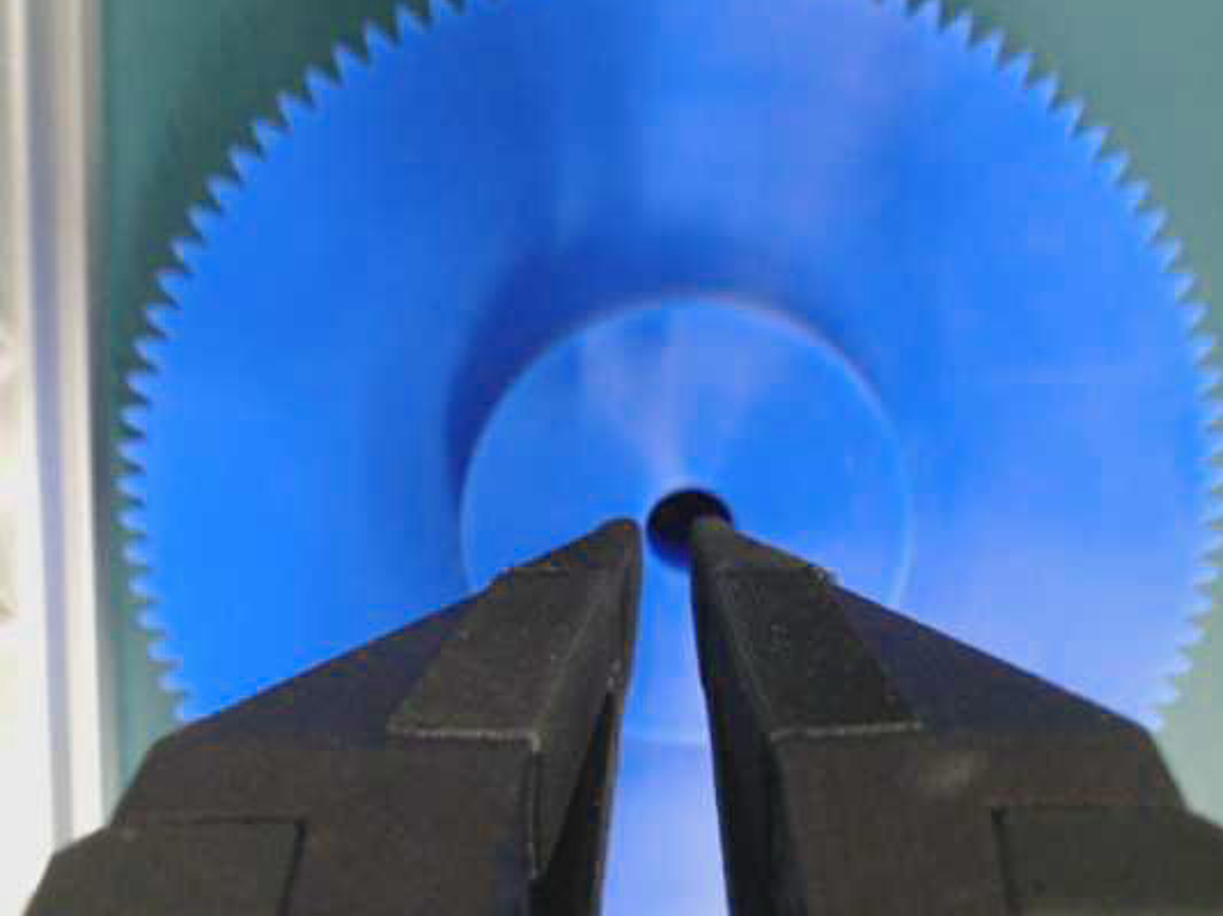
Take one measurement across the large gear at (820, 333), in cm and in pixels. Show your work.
Real size ~ 15.1 cm
Edge pixels: (155, 330), (1208, 335)
Apparent size = sqrt((1208 - 155)**2 + (335 - 330)**2) = 1053 px
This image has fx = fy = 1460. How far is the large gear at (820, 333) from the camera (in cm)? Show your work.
Distance from the camera = focal length * real size / apparent size = 1460 * 15.1 / 1053 = 20.9 cm
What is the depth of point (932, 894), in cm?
8.4
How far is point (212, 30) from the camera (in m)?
0.204
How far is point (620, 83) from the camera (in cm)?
19.8
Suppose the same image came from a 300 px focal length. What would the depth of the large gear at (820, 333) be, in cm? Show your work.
Distance from the camera = focal length * real size / apparent size = 300 * 15.1 / 1053 = 4.3 cm
